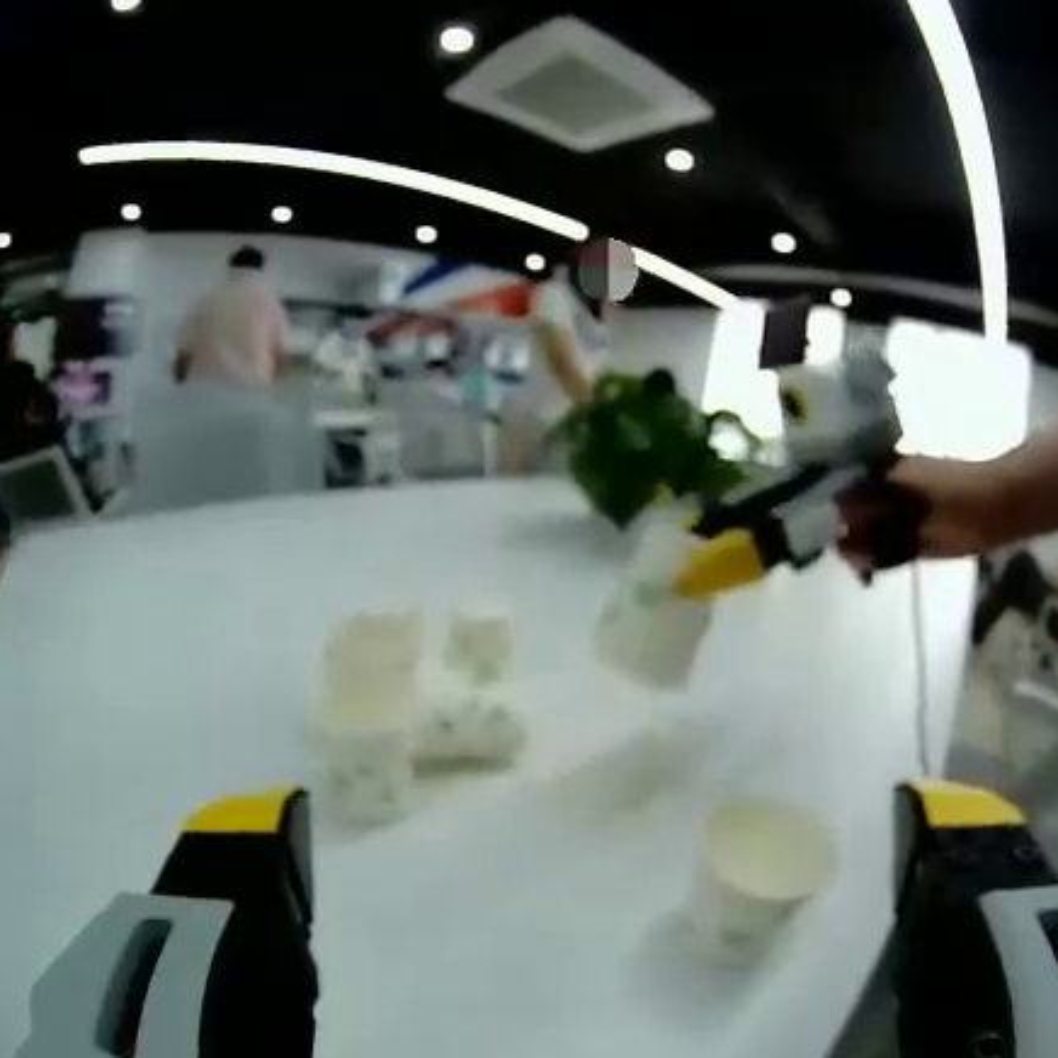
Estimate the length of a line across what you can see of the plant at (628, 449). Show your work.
Physical size ≈ 24.1 cm
Opposite edges: (573, 475), (703, 415)
Apparent size = √((703 - 573)² + (475 - 415)²) = 143 px
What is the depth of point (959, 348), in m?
3.538
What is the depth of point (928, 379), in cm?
381.7
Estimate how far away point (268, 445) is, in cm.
95.3
